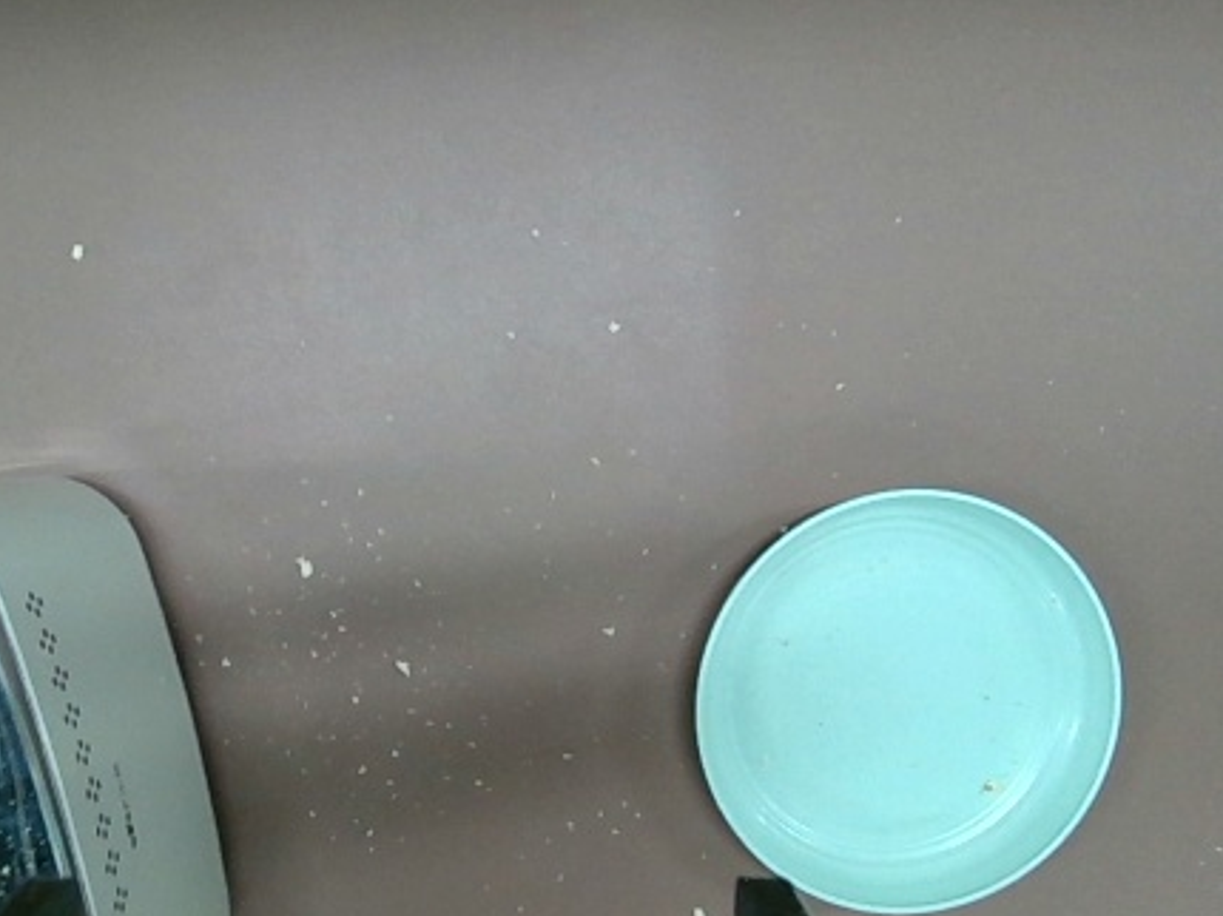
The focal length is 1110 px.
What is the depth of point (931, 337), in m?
0.517
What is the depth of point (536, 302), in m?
0.511
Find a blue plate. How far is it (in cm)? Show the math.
Location: (911, 678)
Edges: (698, 701), (1119, 701)
Span in the image = 1119 − 698 = 421 px
Physical span ≈ 19.9 cm
Distance = focal length × physical span / span in the image = 1110 × 19.9 / 421 = 52.5 cm
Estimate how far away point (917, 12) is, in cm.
50.6
